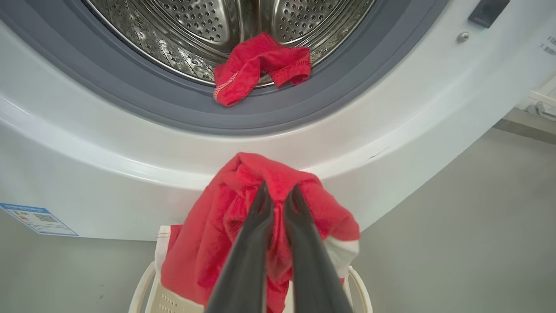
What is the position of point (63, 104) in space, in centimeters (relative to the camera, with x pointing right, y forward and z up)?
(-19.2, 18.0, 4.2)

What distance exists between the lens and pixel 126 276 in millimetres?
344

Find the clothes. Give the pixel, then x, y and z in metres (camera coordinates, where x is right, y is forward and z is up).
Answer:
[256, 65], at (-0.024, 0.236, 0.096)

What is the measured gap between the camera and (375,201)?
0.328 m

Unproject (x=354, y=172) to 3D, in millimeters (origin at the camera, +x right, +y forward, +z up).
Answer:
(95, 263, -25)

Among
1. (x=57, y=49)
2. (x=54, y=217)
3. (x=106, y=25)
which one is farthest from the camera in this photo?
(x=54, y=217)

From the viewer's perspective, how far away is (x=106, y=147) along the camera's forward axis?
21.9 cm

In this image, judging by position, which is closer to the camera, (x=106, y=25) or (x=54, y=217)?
(x=106, y=25)

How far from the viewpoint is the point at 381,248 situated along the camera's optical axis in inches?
19.43

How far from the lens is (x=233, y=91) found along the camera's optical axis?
0.225 m

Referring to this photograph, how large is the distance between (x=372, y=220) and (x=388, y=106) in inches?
9.82

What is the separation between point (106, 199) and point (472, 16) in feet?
1.383

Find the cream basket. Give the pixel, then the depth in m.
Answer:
(143, 282), 0.241 m

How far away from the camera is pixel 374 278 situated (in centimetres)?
44.2

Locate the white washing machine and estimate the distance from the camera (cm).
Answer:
[87, 143], 21.1 cm

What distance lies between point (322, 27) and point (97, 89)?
0.423m

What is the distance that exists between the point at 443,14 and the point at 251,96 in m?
0.179

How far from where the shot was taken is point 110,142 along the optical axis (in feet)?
0.712

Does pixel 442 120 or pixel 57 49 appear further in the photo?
pixel 442 120

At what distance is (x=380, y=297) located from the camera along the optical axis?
0.420 meters
